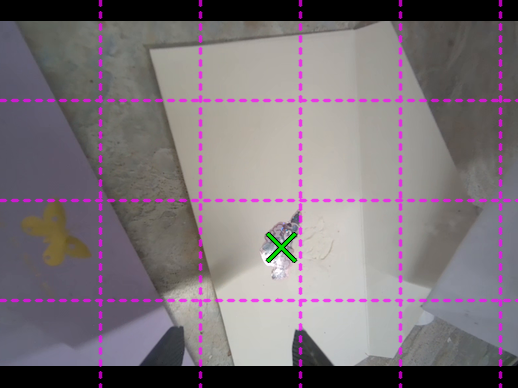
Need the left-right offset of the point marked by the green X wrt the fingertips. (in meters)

Right by 0.027 m.

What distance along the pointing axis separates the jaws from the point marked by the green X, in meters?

0.047 m.

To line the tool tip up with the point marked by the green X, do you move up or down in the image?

Up.

